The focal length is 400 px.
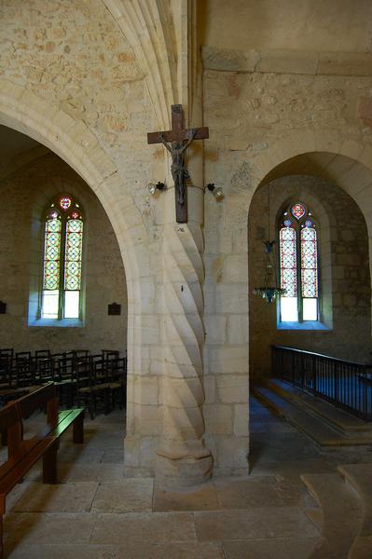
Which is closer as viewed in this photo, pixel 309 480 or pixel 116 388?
pixel 309 480

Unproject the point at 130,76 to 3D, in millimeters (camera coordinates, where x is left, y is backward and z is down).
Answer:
(587, -4254, -2166)

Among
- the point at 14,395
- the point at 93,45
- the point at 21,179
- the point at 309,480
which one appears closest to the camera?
the point at 309,480

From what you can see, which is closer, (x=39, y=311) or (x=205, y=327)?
(x=205, y=327)

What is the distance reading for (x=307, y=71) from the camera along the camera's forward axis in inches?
171

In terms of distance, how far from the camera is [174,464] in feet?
12.0

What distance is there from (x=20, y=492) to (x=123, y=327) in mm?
5839

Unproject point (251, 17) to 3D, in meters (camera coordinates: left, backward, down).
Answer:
(-0.68, -4.14, -2.73)

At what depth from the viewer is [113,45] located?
427 cm

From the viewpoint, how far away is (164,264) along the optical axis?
3943mm

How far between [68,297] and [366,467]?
766 cm

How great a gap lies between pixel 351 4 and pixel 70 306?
7.90 metres

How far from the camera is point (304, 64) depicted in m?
4.33

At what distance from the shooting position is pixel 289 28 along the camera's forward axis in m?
4.25

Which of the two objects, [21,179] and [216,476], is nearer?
[216,476]

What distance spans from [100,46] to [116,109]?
2.37ft

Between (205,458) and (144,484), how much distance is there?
2.01 feet

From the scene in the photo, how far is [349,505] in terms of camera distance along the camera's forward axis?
3.07 meters

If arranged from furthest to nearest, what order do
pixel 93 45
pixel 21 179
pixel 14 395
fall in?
pixel 21 179 → pixel 14 395 → pixel 93 45

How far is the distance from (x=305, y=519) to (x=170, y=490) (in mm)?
1177

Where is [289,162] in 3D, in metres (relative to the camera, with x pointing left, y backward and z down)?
(-1.16, -4.46, -1.31)

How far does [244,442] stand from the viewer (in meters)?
3.95

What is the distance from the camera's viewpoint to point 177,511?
3.18 metres
